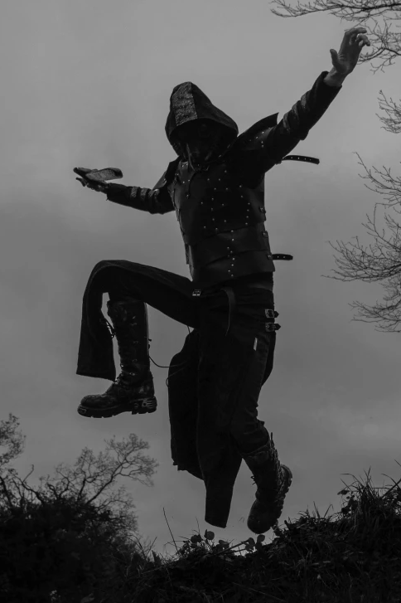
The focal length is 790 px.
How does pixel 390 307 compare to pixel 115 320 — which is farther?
pixel 390 307

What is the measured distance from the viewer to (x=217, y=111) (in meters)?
6.27

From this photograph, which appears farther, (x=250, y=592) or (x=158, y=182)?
(x=158, y=182)

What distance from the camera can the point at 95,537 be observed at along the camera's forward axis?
4129 mm

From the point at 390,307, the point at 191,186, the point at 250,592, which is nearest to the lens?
the point at 250,592

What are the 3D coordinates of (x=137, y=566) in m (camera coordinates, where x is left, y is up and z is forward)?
(0.46, -1.91, 5.74)

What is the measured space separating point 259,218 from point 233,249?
0.37 meters

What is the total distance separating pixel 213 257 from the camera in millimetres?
6067

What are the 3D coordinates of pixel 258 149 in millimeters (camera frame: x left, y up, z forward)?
(-448, 1163, 6097)

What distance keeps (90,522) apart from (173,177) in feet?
10.8

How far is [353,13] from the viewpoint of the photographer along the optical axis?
30.6ft

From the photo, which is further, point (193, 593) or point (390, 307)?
point (390, 307)

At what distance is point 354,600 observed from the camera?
4882 millimetres

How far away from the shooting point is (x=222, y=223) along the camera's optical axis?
6.10 m

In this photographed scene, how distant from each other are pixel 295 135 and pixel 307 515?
2.91 metres

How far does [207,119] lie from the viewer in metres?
6.18

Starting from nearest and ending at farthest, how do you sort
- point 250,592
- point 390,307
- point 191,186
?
1. point 250,592
2. point 191,186
3. point 390,307

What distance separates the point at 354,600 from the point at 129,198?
3.77 m

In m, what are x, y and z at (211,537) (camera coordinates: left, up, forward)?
(-0.08, -1.79, 6.01)

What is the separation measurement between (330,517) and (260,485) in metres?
0.58

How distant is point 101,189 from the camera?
7021 millimetres

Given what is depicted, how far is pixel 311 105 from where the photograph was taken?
5646 millimetres

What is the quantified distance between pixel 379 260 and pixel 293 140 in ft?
15.3
